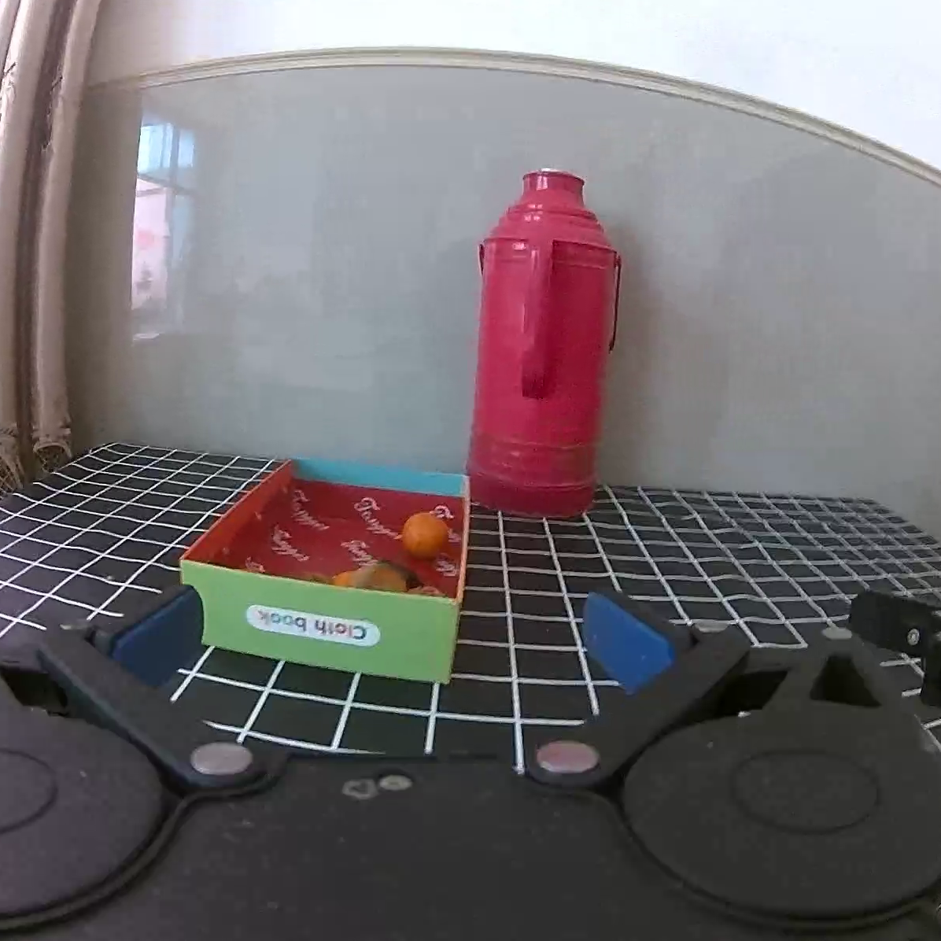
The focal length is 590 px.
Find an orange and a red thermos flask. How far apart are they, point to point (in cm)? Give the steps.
Orange: pixel (426, 534), depth ≈ 47.1 cm
Red thermos flask: pixel (548, 260), depth ≈ 50.0 cm
Difference across the image ≈ 26.5 cm
Depth difference = 50.0 - 47.1 = 2.9 cm
Total distance = √(difference across the image² + depth difference²) = √(26.5² + 2.9²) = 26.7 cm
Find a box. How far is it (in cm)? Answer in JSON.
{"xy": [321, 520], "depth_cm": 54.4}
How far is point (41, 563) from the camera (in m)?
0.40
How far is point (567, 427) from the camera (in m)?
0.58
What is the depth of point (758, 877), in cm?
3.5
